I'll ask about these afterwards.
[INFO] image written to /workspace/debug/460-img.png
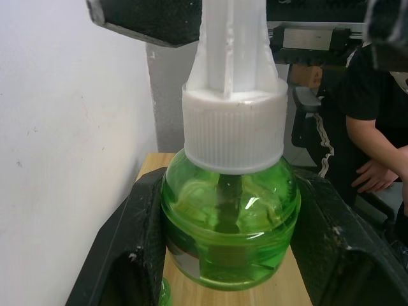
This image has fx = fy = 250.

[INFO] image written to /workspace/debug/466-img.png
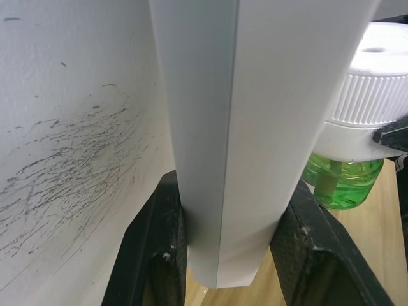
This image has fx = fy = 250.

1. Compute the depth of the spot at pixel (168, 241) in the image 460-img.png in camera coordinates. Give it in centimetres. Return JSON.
{"answer_cm": 7.3}
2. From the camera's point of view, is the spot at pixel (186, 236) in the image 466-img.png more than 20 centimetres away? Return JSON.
{"answer": false}
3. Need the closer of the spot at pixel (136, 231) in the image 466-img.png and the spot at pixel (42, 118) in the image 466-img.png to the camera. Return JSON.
{"answer": "spot at pixel (136, 231) in the image 466-img.png"}
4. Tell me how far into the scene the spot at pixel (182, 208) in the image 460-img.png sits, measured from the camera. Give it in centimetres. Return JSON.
{"answer_cm": 6.5}
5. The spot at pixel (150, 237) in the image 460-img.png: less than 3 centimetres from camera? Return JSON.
{"answer": false}
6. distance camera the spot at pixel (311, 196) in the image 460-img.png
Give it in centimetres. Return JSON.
{"answer_cm": 6.8}
